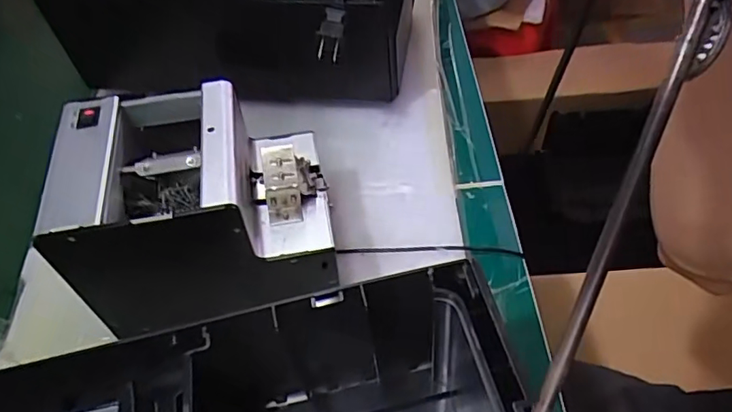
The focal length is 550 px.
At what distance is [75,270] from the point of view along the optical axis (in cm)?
35.6

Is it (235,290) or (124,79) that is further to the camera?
(124,79)

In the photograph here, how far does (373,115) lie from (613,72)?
2.764 ft

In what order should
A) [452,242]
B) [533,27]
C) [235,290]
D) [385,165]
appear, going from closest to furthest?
[235,290] < [452,242] < [385,165] < [533,27]

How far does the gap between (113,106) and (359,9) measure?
0.219 m

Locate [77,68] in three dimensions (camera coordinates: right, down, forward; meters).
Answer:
(-0.316, -0.151, 0.597)

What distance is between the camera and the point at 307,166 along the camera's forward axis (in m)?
0.430

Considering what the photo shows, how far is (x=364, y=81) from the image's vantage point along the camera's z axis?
0.548 metres

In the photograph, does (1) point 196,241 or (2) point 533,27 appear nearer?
(1) point 196,241

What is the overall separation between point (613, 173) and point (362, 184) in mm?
782

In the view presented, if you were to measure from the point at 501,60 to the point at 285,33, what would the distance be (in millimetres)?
756

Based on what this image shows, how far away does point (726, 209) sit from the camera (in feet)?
0.883

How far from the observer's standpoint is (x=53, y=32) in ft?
1.848

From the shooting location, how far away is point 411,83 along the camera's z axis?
59.8 centimetres

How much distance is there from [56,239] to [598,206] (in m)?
0.962

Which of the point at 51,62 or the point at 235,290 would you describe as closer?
the point at 235,290

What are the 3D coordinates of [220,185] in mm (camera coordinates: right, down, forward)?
(-92, -13, 344)

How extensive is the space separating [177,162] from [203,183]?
5.1 cm

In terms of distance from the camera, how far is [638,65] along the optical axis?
1.211 metres

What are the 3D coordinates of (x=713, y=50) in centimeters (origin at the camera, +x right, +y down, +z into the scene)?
(8.6, -3.9, 13.5)

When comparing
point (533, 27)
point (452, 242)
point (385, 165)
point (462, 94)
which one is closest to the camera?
point (452, 242)

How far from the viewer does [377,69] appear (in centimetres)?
53.7

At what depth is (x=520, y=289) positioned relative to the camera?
44.8 cm
